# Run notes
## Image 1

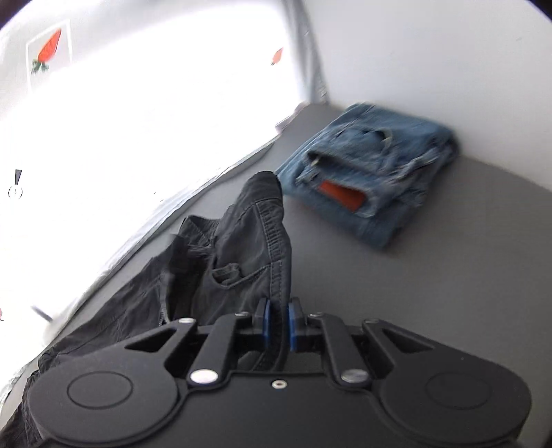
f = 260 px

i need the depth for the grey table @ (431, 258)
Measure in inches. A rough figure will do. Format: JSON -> {"estimate_in": 13}
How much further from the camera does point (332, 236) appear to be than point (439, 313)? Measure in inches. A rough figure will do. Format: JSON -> {"estimate_in": 5}
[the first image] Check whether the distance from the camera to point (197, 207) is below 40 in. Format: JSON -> {"estimate": true}
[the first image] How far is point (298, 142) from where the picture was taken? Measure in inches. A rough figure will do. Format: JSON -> {"estimate_in": 24}
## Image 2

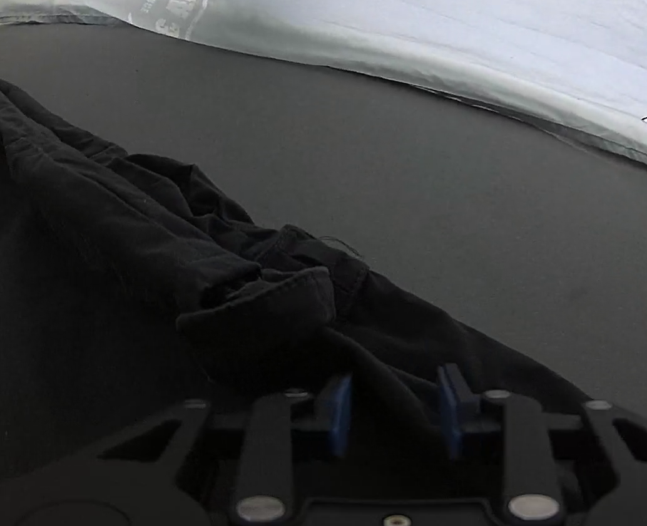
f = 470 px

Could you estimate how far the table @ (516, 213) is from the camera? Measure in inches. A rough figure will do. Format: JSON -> {"estimate_in": 12}
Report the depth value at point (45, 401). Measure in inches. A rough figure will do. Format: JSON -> {"estimate_in": 6}
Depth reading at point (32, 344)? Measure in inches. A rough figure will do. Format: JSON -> {"estimate_in": 7}
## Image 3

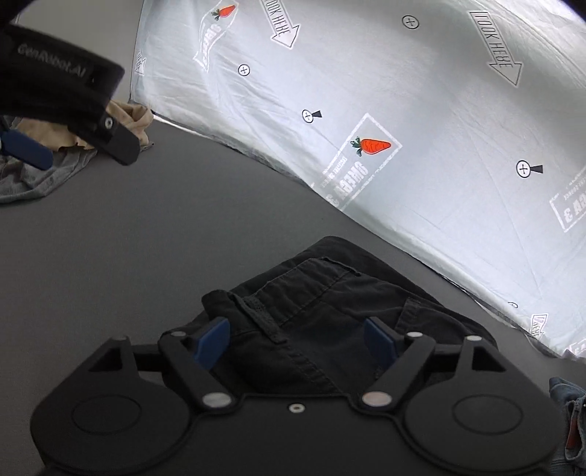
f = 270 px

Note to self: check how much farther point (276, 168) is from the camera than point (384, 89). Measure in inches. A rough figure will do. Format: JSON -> {"estimate_in": 8}
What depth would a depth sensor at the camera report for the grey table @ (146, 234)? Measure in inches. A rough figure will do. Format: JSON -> {"estimate_in": 12}
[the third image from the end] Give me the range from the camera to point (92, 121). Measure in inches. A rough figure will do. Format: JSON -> {"estimate_in": 11}
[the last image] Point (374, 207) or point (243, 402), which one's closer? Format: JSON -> {"estimate": "point (243, 402)"}
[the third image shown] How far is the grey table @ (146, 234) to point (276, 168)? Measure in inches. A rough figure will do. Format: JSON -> {"estimate_in": 14}
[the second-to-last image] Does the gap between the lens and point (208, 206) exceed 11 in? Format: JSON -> {"estimate": false}
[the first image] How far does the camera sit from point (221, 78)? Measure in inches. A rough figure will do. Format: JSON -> {"estimate_in": 17}
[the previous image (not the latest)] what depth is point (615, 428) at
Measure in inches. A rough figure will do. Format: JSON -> {"estimate_in": 3}
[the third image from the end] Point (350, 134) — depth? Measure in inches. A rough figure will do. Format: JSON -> {"estimate_in": 16}
